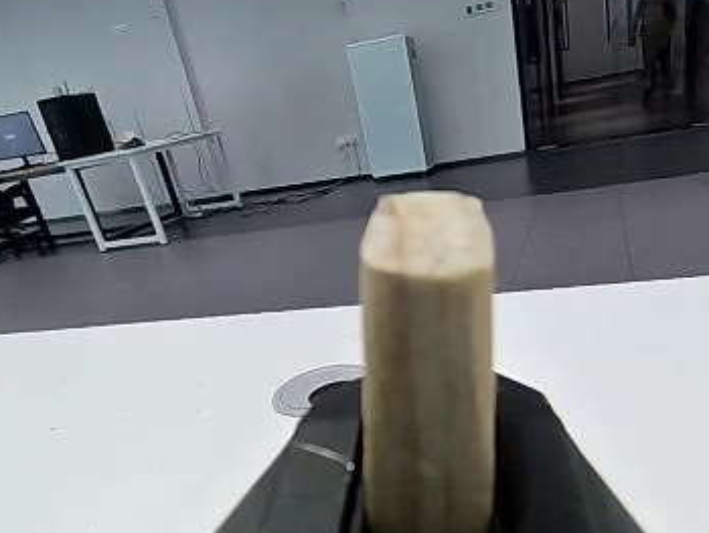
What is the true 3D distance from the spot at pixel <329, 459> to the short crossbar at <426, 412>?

They're about 1.3 cm apart.

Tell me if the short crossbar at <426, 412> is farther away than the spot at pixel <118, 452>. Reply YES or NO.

NO

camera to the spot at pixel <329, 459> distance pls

About 6.2 cm.

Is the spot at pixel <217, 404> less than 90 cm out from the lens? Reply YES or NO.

YES

